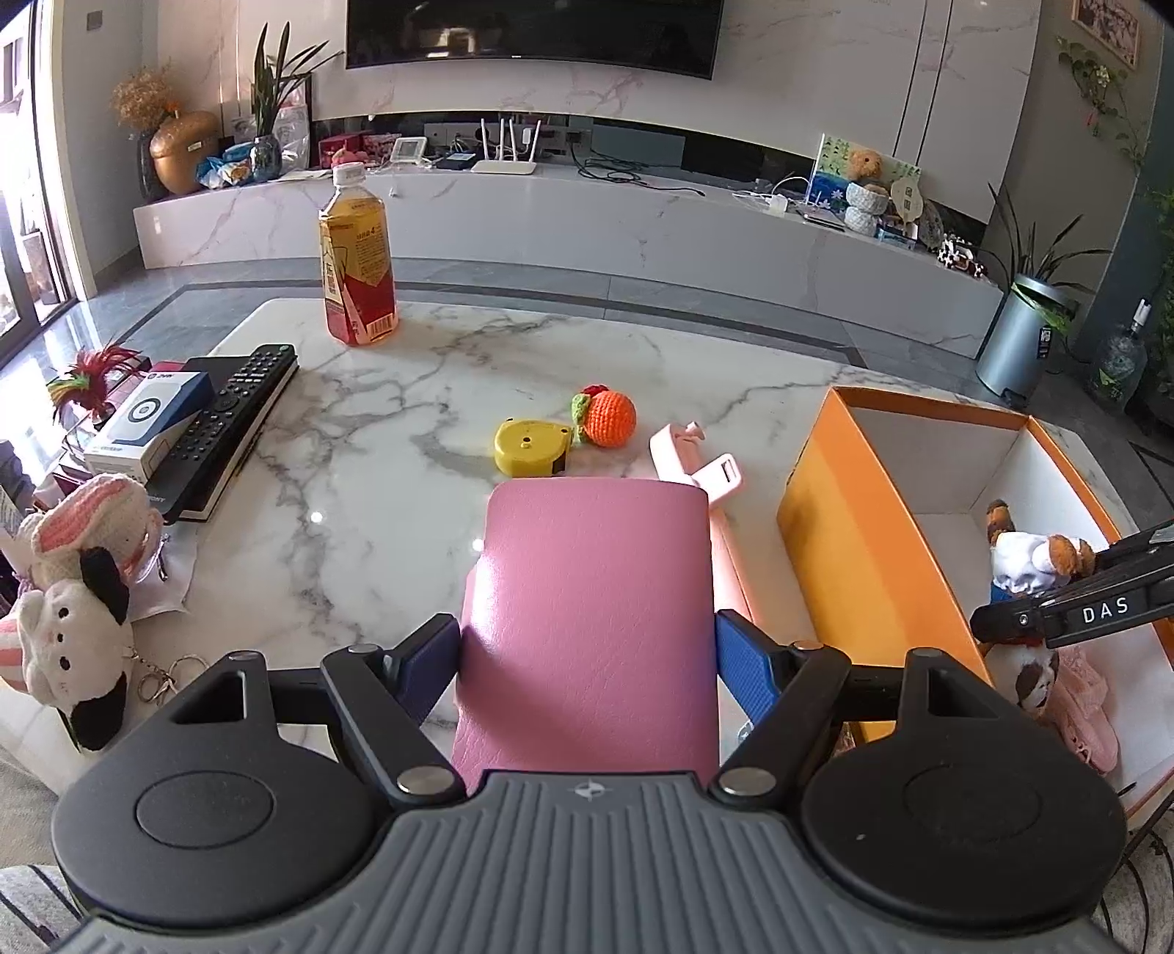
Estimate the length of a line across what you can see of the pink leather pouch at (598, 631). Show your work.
Physical span ≈ 6.4 cm
Opposite edges: (461, 635), (715, 629)
Span in the image = √((715 − 461)² + (635 − 629)²) = 254 px
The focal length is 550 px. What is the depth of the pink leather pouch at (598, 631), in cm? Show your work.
Depth = focal length × physical span / span in the image = 550 × 6.4 / 254 = 13.9 cm
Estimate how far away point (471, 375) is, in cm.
47.8
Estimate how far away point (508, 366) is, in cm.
49.1
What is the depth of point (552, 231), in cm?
155.9
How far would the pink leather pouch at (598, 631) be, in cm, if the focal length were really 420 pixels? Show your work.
Depth = focal length × physical span / span in the image = 420 × 6.4 / 254 = 10.6 cm
